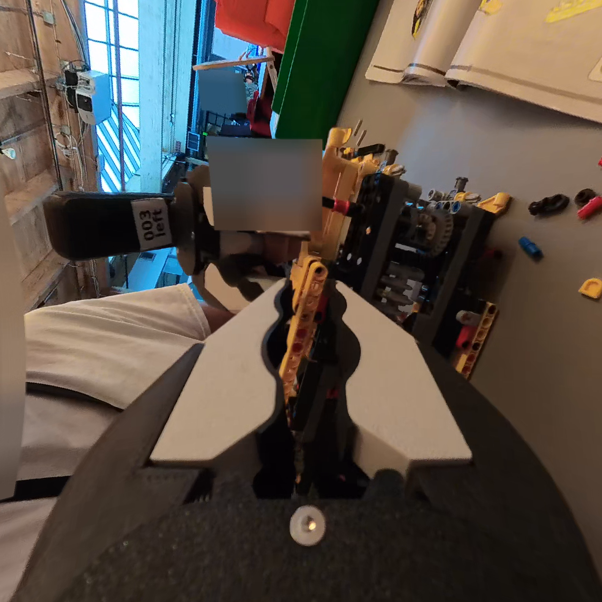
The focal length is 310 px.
Guess how far point (374, 339) is from the lens.

9.4 centimetres

Guess how far point (308, 542) is from the lens.

4.8 centimetres

Guess how far point (200, 458) is from the lens.

6.3 centimetres

Guess how far point (51, 52) is from the lens.

403.0 centimetres

Guess how far point (18, 559) is from the lens.

25.2 centimetres

